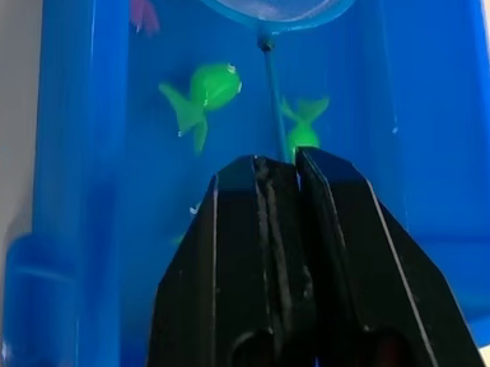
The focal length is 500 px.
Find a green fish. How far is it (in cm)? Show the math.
Position in the image: (215, 86)
Opposite edges: (177, 119), (237, 93)
Apparent size = √((237 − 177)² + (119 − 93)²) = 65 px
Physical size ≈ 2.8 cm
Depth = focal length × physical size / apparent size = 500 × 2.8 / 65 = 21.5 cm
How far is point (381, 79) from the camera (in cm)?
27.6
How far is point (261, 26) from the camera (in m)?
0.192
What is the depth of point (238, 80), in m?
0.211
